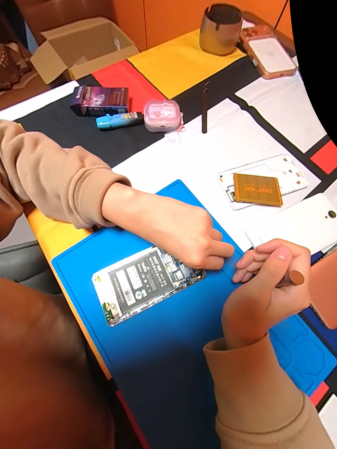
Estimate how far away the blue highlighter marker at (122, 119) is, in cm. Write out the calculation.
Opposite edges: (96, 123), (143, 116)
Actual span across the line of sight ≈ 8.8 cm
Span in pixels = √((143 − 96)² + (123 − 116)²) = 48 px
Focal length ≈ 170 px
Depth = focal length × actual span / span in pixels = 170 × 8.8 / 48 = 31.2 cm
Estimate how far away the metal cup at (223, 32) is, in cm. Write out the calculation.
Opposite edges: (220, 3), (220, 56)
Actual span across the line of sight ≈ 11.9 cm
Span in pixels = 56 − 3 = 53 px
Depth = focal length × actual span / span in pixels = 170 × 11.9 / 53 = 38.2 cm
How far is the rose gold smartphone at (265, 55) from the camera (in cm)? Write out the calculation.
Opposite edges: (249, 27), (283, 76)
Actual span across the line of sight ≈ 13.6 cm
Span in pixels = √((283 − 249)² + (76 − 27)²) = 60 px
Depth = focal length × actual span / span in pixels = 170 × 13.6 / 60 = 38.5 cm
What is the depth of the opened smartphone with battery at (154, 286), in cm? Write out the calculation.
Opposite edges: (107, 322), (205, 271)
Actual span across the line of sight ≈ 15.1 cm
Span in pixels = √((205 − 107)² + (322 − 271)²) = 110 px
Depth = focal length × actual span / span in pixels = 170 × 15.1 / 110 = 23.3 cm
